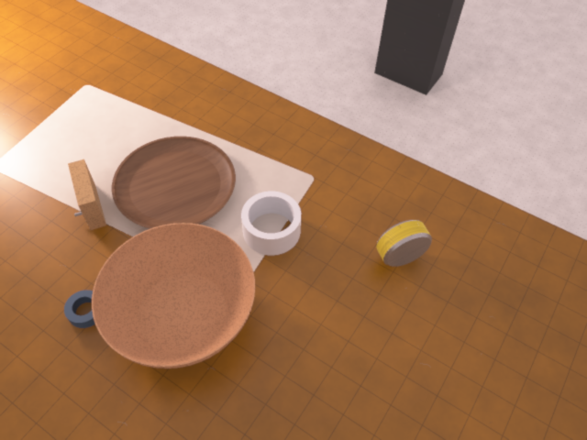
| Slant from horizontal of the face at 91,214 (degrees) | 90 |
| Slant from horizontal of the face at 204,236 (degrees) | 69 |
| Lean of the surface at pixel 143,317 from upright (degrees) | 90 |
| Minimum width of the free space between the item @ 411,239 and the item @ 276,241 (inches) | 5.1 |
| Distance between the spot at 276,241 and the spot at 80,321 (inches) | 12.6 |
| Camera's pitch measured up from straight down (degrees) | 36 |
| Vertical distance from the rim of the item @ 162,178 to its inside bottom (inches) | 0.5 |
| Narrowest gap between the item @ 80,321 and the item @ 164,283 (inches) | 1.1 |
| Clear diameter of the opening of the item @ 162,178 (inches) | 8.3 |
